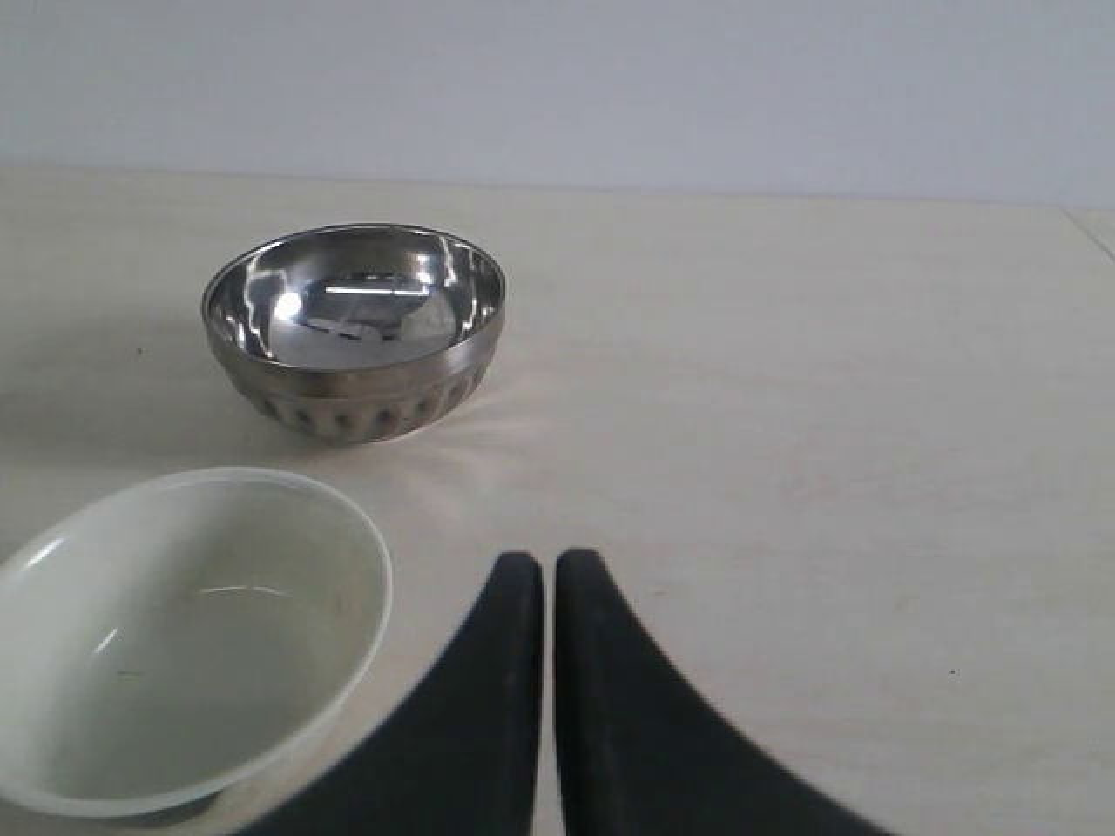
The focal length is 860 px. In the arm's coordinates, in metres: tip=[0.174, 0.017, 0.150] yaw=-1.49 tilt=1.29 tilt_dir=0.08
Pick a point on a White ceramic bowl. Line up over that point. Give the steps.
White ceramic bowl: at (192, 626)
Where the gripper would land: below the image
Offset right in the image: about -0.125 m
Offset up in the image: about 0.121 m
Image right, in the arm's axes = (cos(yaw), sin(yaw)) = (cos(-1.49), sin(-1.49)) = (0.081, -0.997)
Image up, in the arm's axes = (-sin(yaw), cos(yaw)) = (0.997, 0.081)
Move = offset right * image right + offset up * image up = -0.125 * (0.081, -0.997) + 0.121 * (0.997, 0.081) = (0.111, 0.134) m
Target = tip + move = (0.174, 0.017) + (0.111, 0.134) = (0.285, 0.151) m
Length of the move = sqrt(0.111^2 + 0.134^2) = 0.174 m
Lined up before moving (within 0.02 m)? 0.174 >= 0.02, so no
